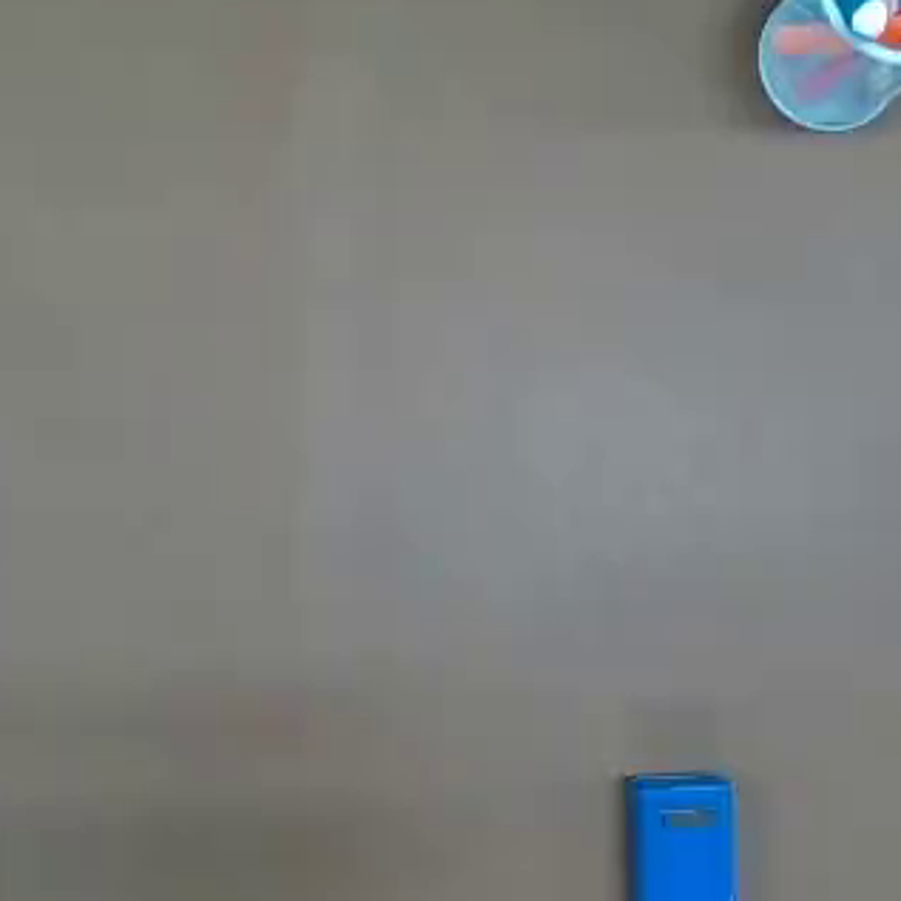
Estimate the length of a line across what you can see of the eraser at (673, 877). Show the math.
Actual size ≈ 6.2 cm
Opposite edges: (623, 879), (736, 876)
Size in pixels = √((736 - 623)² + (879 - 876)²) = 113 px
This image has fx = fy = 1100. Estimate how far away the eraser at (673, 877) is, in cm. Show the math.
Depth = focal length × actual size / size in pixels = 1100 × 6.2 / 113 = 60.4 cm
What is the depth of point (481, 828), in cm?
62.9
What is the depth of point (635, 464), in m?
0.621
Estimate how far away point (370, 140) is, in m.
0.612
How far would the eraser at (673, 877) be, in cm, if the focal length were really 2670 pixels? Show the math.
Depth = focal length × actual size / size in pixels = 2670 × 6.2 / 113 = 146.5 cm
